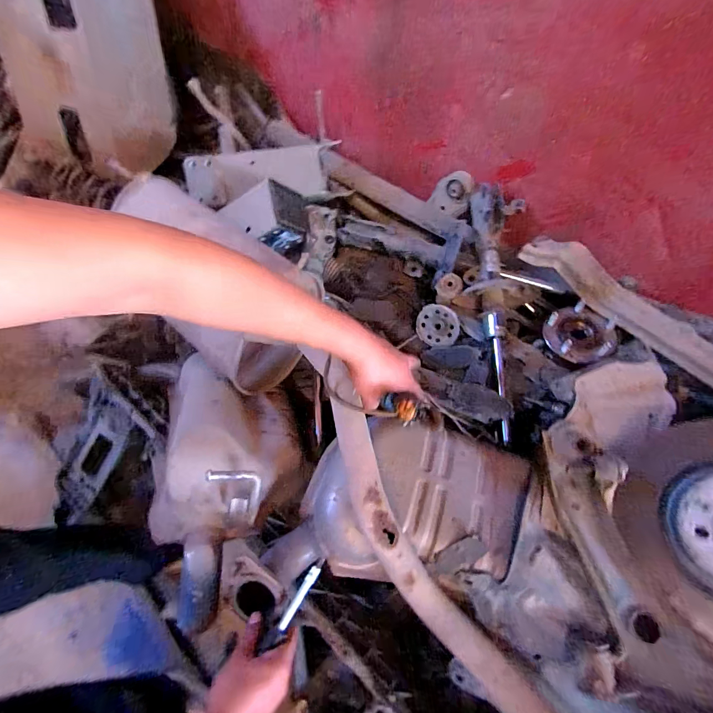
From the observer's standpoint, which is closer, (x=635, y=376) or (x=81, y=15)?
(x=635, y=376)

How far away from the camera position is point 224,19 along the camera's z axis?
1.083 metres

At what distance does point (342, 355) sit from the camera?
0.380 meters

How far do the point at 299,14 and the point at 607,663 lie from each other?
1.438m

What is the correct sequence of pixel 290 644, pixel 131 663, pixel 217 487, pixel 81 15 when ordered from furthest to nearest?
pixel 81 15
pixel 131 663
pixel 217 487
pixel 290 644

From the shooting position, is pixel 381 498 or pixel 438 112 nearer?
pixel 381 498

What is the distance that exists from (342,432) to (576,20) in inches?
28.47

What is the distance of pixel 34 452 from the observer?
1.089 meters

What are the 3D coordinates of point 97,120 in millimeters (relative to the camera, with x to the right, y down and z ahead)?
(-959, -874, 1334)

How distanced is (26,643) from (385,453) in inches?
40.06

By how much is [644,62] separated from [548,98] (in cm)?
14.0

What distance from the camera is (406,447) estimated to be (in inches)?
22.09

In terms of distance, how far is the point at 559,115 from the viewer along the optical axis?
662mm

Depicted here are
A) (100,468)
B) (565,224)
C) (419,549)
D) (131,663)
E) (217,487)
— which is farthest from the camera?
(100,468)

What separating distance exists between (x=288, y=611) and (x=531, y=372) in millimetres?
610

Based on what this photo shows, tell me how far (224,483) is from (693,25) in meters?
0.931

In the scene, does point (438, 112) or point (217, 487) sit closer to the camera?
point (217, 487)

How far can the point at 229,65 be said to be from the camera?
1.141 m

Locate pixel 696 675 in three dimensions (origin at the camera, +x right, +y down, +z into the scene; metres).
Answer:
(0.422, 0.396, 0.448)

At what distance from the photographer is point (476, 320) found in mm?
841

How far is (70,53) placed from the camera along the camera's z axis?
3.952 ft

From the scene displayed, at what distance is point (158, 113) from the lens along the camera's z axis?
1.333m

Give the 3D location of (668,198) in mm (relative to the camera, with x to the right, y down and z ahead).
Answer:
(546, -276, 630)
